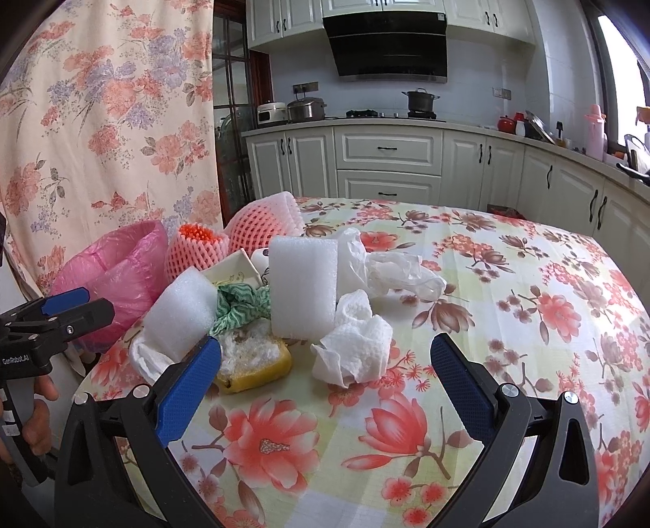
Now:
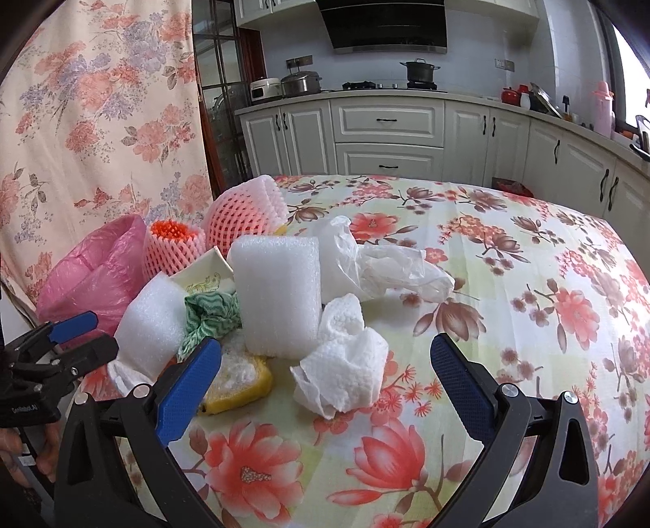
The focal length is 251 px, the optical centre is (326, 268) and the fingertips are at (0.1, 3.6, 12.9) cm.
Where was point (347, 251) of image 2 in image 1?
[358, 255]
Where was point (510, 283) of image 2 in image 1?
[496, 289]
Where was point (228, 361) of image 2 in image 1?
[253, 343]
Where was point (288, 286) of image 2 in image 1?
[313, 277]
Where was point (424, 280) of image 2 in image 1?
[421, 280]
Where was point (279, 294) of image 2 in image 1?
[305, 284]
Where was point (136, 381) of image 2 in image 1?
[160, 363]
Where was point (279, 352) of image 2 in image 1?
[302, 333]
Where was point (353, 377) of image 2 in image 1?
[366, 348]
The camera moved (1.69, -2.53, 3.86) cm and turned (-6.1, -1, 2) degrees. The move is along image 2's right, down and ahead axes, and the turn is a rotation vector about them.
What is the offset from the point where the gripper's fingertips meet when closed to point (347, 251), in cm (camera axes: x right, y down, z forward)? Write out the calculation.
Same point in image 1: (358, 255)
Lens distortion: small
Corrected for the turn = (358, 255) rotated by (6.1, 1, -2) degrees = (362, 227)
Disparity in y = 227 − 251 = -24 px
Pixels from centre = 227 − 268 = -41 px
Depth = (focal length × move down − pixels from centre × move ahead) / disparity = (251 × (-2.53) − (-41) × 3.86) / (-24) = (-635.03 − (-158.26)) / (-24) = -476.77 / (-24) = 19.9 cm
Right of the camera = (x − centre x) × depth / focal length = (347 − 326) × 19.9 / 251 = 1.7 cm
Down from the camera = (y − centre y) × depth / focal length = (251 − 268) × 19.9 / 251 = -1.3 cm
Offset = (right, down, depth) − fingertips = (1.7, -1.3, 19.9) − (0.1, 3.6, 12.9) = (1.6, -4.9, 7.0) cm
Would closing now pinch that exact spot? no
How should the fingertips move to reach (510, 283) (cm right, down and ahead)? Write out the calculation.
Same point in image 1: (496, 289)
Lens distortion: noticeable, but triangulation still works here
Corrected for the turn = (496, 289) rotated by (6.1, 1, -2) degrees = (502, 256)
Disparity in y = 256 − 283 = -27 px
Pixels from centre = 256 − 268 = -12 px
Depth = (focal length × move down − pixels from centre × move ahead) / disparity = (251 × (-2.53) − (-12) × 3.86) / (-27) = (-635.03 − (-46.32)) / (-27) = -588.71 / (-27) = 21.8 cm
Right of the camera ≈ 20.0 cm
Down from the camera ≈ 1.6 cm
Offset = (right, down, depth) − fingertips = (20.0, 1.6, 21.8) − (0.1, 3.6, 12.9) = (19.9, -2.0, 8.9) cm
Would closing now pinch that exact spot? no
